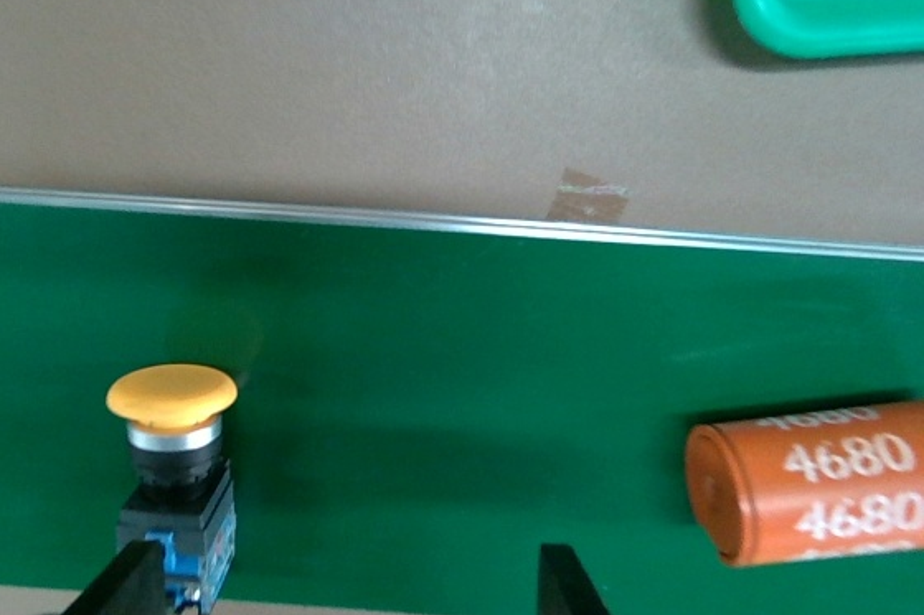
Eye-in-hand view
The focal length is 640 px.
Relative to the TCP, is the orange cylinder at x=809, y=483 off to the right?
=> Yes
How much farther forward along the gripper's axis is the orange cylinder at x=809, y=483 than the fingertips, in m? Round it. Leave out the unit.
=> 0.03
